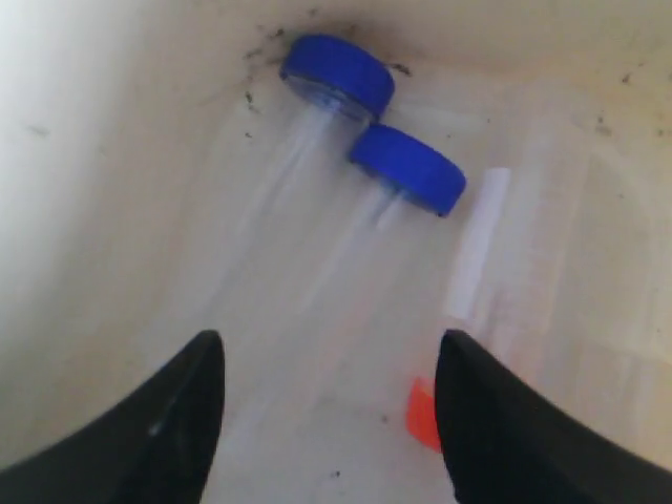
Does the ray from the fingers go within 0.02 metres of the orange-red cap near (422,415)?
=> nope
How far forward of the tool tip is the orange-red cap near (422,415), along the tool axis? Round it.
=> 3 centimetres
